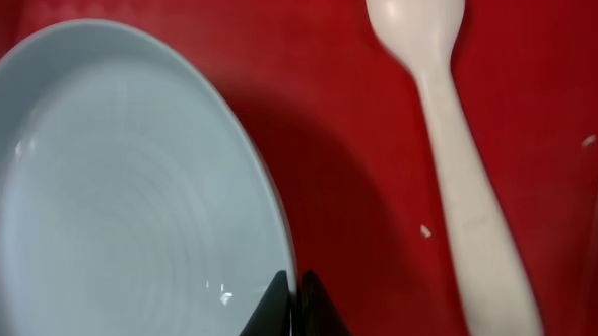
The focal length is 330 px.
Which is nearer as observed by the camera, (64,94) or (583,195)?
(583,195)

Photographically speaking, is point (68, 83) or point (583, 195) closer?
point (583, 195)

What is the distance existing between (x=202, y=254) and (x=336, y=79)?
0.087m

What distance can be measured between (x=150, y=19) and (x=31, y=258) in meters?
0.124

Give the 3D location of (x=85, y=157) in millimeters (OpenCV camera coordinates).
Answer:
(-91, -4, 138)

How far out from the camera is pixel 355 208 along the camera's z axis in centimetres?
13.2

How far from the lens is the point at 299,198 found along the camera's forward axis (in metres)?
0.137

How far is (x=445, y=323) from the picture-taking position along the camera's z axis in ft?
0.400

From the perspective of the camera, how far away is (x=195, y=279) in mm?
122

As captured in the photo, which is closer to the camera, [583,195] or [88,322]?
[583,195]

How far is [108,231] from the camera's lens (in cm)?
13.5

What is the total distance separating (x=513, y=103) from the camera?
0.122 meters

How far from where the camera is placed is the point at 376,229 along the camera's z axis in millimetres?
130

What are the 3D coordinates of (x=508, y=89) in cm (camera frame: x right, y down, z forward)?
(7.8, -2.9, 12.2)

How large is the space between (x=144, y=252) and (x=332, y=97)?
0.098m

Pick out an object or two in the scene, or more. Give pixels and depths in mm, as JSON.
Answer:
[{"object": "white spoon", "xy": [450, 166], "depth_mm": 122}]

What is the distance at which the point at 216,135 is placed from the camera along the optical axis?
0.389 feet
